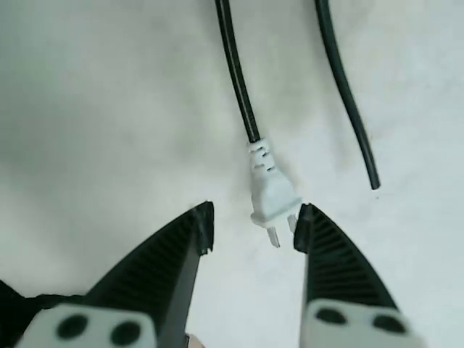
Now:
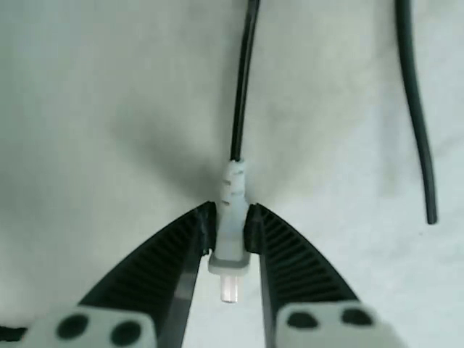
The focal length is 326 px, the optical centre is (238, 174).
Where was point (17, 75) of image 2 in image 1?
[54, 105]
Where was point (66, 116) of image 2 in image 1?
[91, 131]
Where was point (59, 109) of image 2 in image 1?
[86, 127]
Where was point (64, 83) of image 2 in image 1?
[88, 108]
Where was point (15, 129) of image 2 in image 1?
[56, 144]
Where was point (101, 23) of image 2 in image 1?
[109, 63]
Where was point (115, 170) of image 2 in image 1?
[131, 168]
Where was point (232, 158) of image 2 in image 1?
moved
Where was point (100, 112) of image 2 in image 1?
[115, 126]
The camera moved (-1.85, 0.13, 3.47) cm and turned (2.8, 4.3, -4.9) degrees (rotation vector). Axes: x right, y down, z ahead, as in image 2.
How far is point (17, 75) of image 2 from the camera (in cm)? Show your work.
In image 1: (54, 105)
Lens distortion: small
Without the rotation = (54, 105) rotated by (-2.8, -4.3, 4.9) degrees = (29, 102)
Parallax in y = 102 - 75 = 27 px
Pixels from centre = 102 - 174 = -72 px
Depth = (focal length * move down - pixels from centre * move ahead) / parallax = (326 * 0.13 - (-72) * 3.47) / 27 = (42.38 - (-249.84)) / 27 = 292.22 / 27 = 10.8 cm
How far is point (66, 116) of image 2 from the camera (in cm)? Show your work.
In image 1: (91, 131)
Lens distortion: small
Without the rotation = (91, 131) rotated by (-2.8, -4.3, 4.9) degrees = (65, 132)
Parallax in y = 132 - 116 = 16 px
Pixels from centre = 132 - 174 = -42 px
Depth = (focal length * move down - pixels from centre * move ahead) / parallax = (326 * 0.13 - (-42) * 3.47) / 16 = (42.38 - (-145.74)) / 16 = 188.12 / 16 = 11.8 cm
